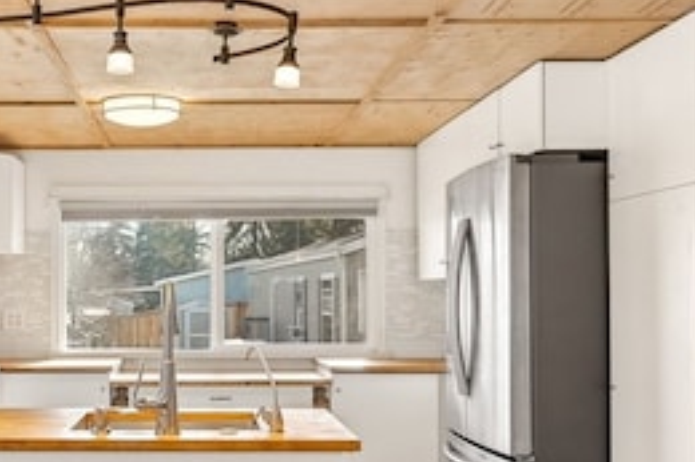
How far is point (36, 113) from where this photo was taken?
14.1ft

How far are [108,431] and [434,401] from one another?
2770 mm

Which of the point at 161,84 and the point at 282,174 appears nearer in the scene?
the point at 161,84

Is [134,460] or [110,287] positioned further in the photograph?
[110,287]

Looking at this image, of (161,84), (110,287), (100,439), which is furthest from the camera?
(110,287)

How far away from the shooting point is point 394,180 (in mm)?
5651

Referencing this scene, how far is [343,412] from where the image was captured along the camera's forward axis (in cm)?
488

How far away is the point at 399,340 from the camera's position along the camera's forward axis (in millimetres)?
5578

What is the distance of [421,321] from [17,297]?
2.35 m

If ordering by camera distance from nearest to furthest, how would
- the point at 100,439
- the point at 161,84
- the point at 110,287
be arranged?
1. the point at 100,439
2. the point at 161,84
3. the point at 110,287

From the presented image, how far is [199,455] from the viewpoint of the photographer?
2.33m

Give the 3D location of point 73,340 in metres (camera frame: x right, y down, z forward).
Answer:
(-1.63, 0.65, 5.43)

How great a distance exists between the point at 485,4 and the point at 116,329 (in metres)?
3.32

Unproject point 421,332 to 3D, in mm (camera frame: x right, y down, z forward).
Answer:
(404, 594, 5589)

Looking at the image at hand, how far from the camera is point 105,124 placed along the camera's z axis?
4660mm

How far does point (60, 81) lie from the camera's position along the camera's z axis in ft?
12.2

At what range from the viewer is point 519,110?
3.96 m

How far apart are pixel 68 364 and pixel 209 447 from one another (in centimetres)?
283

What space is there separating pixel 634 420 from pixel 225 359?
2663 millimetres

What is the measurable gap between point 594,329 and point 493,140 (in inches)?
41.6

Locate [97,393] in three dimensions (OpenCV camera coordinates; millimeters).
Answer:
(-1298, 848, 4749)

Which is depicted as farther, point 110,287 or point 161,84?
point 110,287

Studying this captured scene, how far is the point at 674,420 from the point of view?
3199 millimetres
